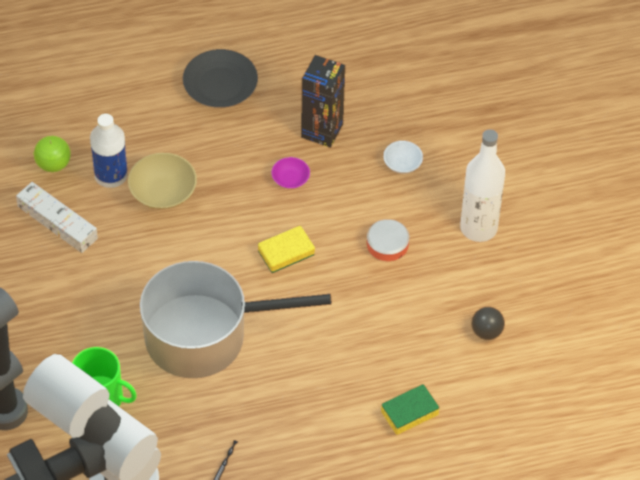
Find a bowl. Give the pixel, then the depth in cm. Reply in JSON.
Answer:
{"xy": [290, 172], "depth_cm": 465.5}

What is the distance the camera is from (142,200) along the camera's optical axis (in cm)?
459.4

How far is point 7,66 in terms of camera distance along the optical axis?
481.1cm

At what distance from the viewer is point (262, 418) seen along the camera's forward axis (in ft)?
14.179

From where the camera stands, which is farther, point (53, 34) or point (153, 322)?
point (53, 34)

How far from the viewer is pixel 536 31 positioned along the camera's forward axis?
488.8cm

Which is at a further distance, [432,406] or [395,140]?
[395,140]

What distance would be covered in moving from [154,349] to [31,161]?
22.31 inches

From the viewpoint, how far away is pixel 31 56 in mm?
4828

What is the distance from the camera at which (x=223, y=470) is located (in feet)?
13.932

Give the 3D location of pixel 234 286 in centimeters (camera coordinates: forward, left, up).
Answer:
(438.1, 16.6, -9.0)

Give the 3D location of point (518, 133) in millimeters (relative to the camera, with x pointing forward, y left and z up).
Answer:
(4727, -415, 223)

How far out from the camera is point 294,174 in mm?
4652

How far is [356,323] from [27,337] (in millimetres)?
645

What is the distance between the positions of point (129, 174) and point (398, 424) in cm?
78.8

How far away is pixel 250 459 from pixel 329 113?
76.6 centimetres

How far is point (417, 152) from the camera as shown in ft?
15.317

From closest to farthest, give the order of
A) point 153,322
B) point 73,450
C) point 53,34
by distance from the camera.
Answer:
point 73,450, point 153,322, point 53,34
